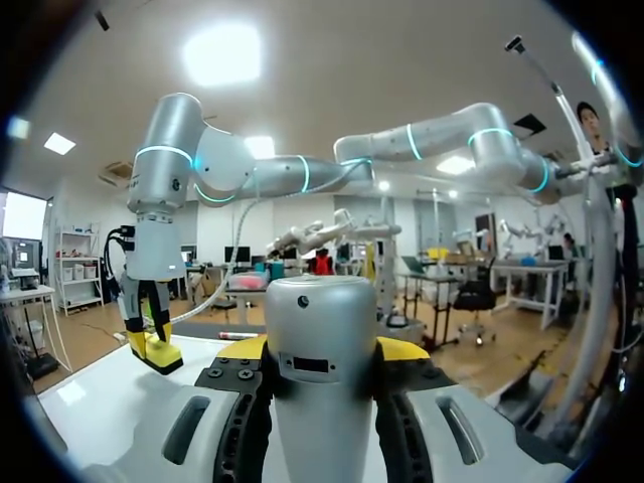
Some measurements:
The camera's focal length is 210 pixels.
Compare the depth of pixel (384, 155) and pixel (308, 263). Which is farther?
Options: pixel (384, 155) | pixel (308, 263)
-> pixel (308, 263)
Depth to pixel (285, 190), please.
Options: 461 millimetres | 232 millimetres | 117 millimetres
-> 461 millimetres
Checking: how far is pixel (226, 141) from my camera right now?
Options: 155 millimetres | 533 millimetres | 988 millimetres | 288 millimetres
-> 288 millimetres
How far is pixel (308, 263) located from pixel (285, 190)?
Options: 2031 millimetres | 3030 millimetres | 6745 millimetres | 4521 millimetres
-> 4521 millimetres
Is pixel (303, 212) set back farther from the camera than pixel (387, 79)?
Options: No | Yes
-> Yes
